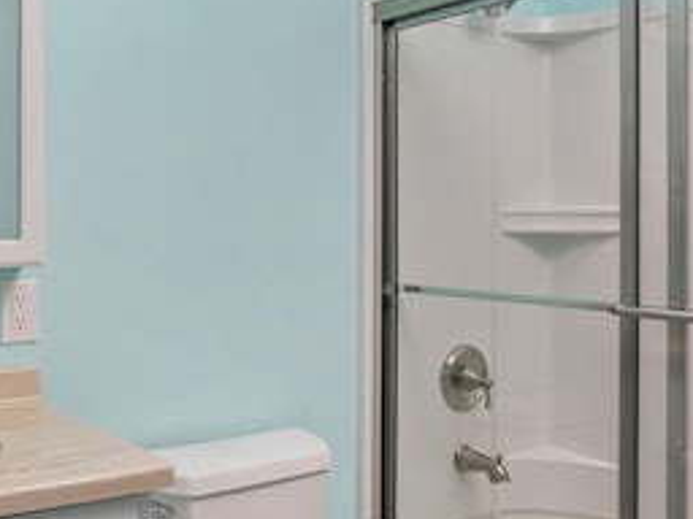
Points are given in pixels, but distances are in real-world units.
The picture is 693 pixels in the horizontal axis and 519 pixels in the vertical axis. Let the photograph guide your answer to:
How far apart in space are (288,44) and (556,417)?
1142mm

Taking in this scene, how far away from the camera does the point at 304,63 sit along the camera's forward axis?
2.08 metres

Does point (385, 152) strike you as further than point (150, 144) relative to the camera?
Yes

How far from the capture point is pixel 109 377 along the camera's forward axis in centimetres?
172

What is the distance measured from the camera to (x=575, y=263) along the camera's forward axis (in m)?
2.21

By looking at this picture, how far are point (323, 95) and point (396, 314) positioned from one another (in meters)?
0.58

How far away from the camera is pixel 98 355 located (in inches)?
67.2

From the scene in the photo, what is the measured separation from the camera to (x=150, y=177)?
1787 millimetres

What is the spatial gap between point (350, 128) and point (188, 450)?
2.96 feet

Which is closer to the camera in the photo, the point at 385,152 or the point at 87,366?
the point at 87,366

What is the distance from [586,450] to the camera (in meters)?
2.17

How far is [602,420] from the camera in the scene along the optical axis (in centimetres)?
206

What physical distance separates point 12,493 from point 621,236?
1.29 meters

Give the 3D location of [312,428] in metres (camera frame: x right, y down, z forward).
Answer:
(-0.09, 0.41, 2.09)

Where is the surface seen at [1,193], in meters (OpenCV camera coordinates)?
(-0.64, -0.13, 1.50)

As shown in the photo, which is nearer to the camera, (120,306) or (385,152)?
(120,306)

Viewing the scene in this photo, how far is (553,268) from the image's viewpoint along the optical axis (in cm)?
226

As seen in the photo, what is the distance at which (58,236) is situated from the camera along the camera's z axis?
165 centimetres

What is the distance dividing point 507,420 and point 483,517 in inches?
10.1

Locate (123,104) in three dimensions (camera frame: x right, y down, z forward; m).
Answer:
(-0.47, -0.33, 1.74)

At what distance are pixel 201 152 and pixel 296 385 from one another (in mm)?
605
